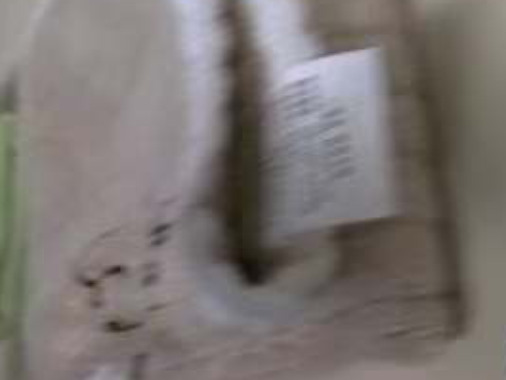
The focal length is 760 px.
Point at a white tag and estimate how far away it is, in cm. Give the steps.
Position in the image: (333, 142)
Edges: (318, 58), (330, 225)
Size in the image = √((330 − 318)² + (225 − 58)²) = 167 px
Physical size ≈ 2.7 cm
Depth = focal length × physical size ÷ size in the image = 760 × 2.7 ÷ 167 = 12.3 cm
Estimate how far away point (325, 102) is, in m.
0.118
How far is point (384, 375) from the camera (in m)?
0.147
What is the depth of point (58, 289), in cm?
22.9
